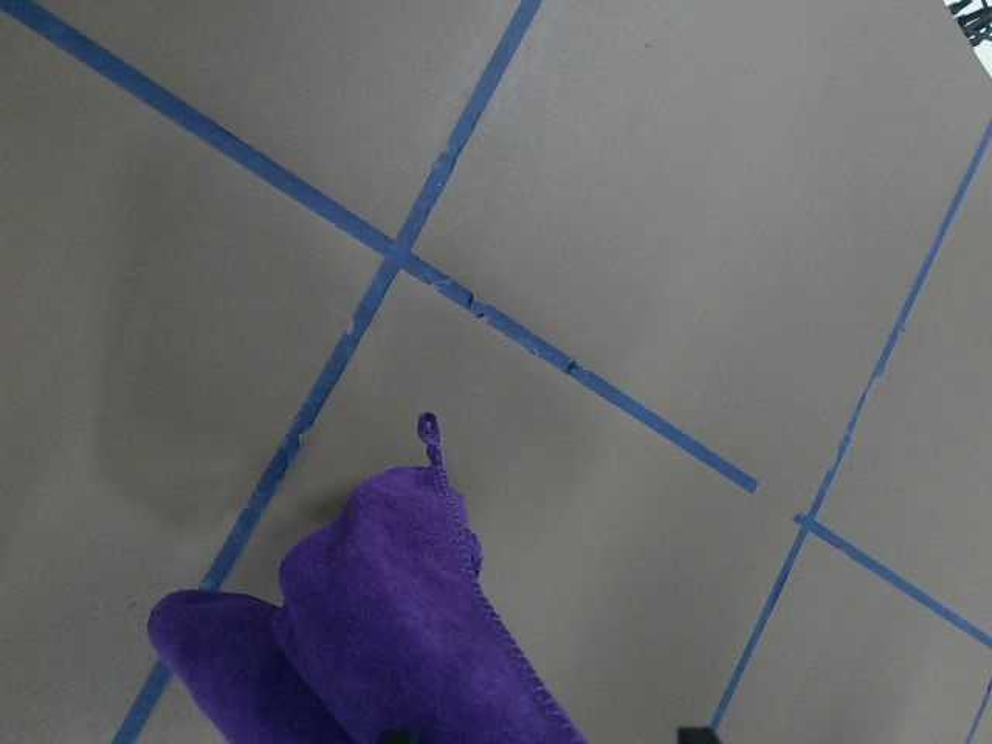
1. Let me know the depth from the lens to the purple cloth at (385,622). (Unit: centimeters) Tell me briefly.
20.4 centimetres.
